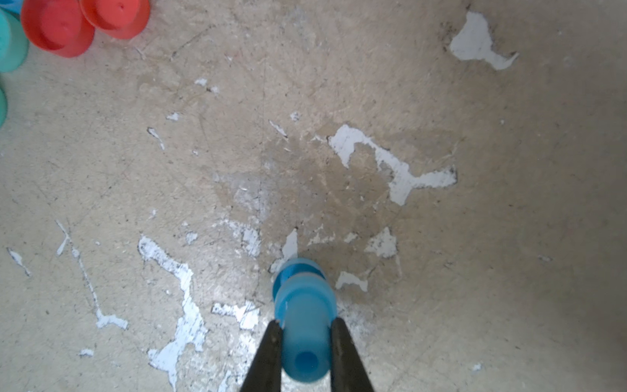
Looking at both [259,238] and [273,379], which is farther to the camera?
[259,238]

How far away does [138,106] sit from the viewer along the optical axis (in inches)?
4.58

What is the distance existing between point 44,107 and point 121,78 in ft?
0.127

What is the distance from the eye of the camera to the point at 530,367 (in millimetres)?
136

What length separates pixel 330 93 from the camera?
12.0 cm

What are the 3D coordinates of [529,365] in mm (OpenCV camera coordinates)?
(107, 79, 136)

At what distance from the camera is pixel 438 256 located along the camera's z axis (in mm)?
129

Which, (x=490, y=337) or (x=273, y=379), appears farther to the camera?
(x=490, y=337)

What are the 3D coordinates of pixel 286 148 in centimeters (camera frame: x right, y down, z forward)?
(-1.3, -2.1, 12.1)

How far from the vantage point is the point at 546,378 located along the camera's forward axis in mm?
137

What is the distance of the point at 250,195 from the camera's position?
0.122 m

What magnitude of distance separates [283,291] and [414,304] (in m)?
0.068

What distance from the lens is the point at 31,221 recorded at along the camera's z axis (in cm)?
11.9

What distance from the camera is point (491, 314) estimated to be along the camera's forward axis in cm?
13.3

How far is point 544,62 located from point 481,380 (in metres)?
0.146

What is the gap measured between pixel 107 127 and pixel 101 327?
92 mm

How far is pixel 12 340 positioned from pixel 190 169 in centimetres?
12.1

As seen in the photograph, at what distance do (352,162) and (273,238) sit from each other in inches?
1.99

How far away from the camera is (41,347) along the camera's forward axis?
4.92 inches

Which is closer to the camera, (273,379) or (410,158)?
(273,379)

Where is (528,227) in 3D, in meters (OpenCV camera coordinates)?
(0.103, 0.014, 0.129)
